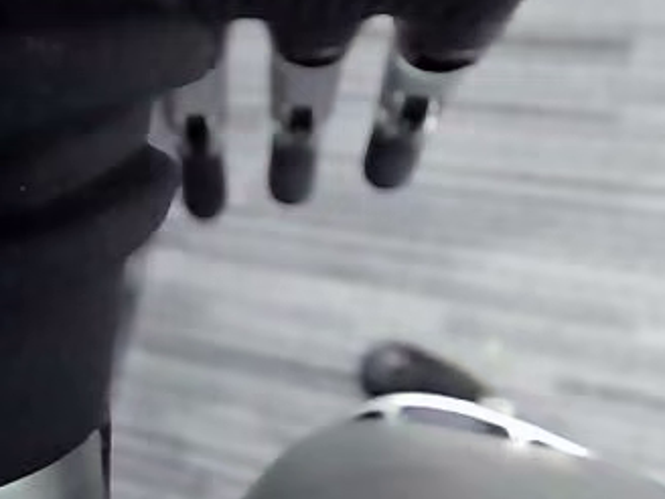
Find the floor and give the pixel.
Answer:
(x=645, y=250)
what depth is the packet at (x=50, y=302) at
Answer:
can't see any packet
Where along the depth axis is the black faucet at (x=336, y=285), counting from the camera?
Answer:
not found
